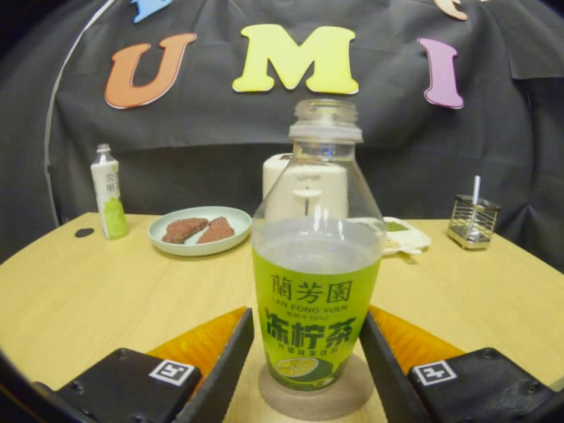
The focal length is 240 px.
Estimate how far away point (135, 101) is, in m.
0.449
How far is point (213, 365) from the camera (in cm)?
7.8
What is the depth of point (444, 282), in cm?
29.8
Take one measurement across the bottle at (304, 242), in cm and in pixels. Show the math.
Physical size ≈ 5.9 cm
Edges: (252, 232), (380, 258)
Apparent size = √((380 − 252)² + (258 − 232)²) = 131 px
